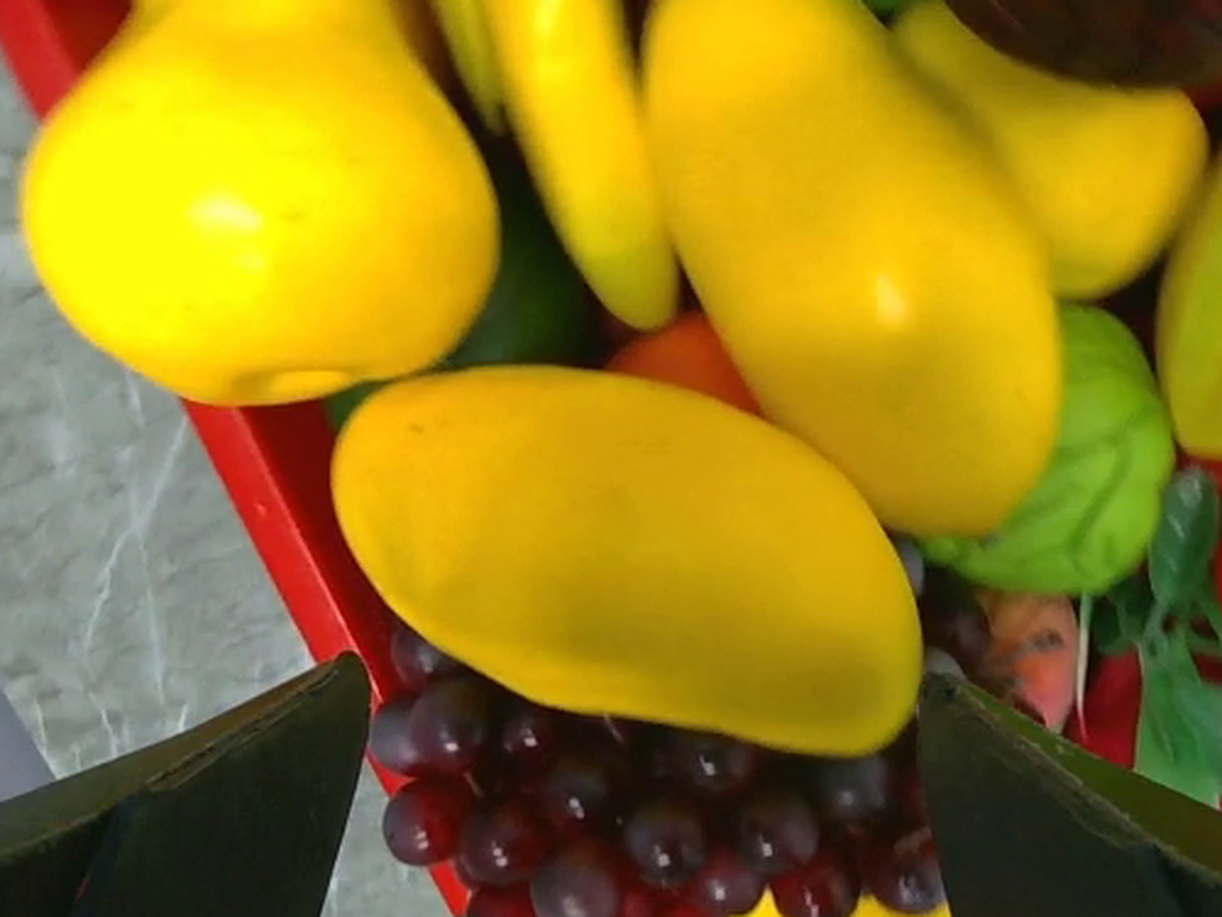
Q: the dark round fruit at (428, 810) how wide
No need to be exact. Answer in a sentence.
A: To fit around the dark round fruit at (428, 810), the fingers should spread 2 centimeters.
